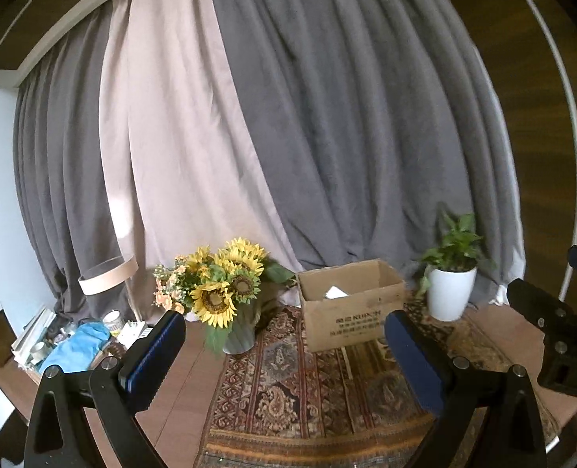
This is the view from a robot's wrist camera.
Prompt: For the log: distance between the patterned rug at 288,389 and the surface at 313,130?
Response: 56.8 cm.

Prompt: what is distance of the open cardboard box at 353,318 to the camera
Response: 48.3 cm.

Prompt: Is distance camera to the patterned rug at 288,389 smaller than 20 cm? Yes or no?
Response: No.

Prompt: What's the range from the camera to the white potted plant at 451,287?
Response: 46.5 cm.

